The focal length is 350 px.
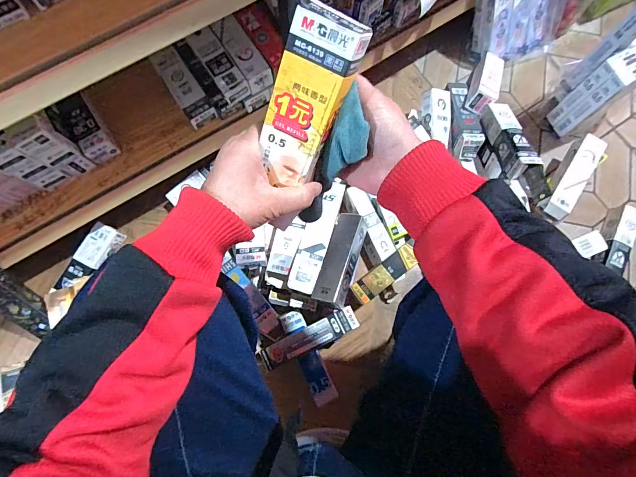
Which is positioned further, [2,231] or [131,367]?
[2,231]

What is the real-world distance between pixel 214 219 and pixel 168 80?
0.501 meters

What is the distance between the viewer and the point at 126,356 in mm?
246

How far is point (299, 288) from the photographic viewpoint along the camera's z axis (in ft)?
2.037

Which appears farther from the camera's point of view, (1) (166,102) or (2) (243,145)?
(1) (166,102)

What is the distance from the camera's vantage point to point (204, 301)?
0.925ft

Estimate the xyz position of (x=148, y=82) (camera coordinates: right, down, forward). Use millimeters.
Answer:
(-313, -289, 646)

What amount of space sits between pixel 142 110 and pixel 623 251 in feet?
3.239

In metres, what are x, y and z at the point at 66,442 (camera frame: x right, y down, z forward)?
(-0.161, 0.131, 0.223)

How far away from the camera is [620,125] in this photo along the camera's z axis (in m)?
0.808

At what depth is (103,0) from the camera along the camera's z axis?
402 mm

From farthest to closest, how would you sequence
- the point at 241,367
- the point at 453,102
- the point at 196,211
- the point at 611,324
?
the point at 453,102
the point at 241,367
the point at 196,211
the point at 611,324

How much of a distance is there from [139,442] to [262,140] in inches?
10.12

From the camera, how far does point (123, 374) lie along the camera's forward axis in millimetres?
244

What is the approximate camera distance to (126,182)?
0.650 meters

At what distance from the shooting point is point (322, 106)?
0.271m

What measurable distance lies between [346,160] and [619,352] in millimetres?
224

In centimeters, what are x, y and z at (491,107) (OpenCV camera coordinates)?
(34.2, -25.8, 68.8)

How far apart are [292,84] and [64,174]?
0.545 m

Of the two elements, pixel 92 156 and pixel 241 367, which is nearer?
pixel 241 367

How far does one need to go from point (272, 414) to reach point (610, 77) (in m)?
0.803

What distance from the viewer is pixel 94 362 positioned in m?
0.240

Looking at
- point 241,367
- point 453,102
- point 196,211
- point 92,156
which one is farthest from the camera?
point 453,102
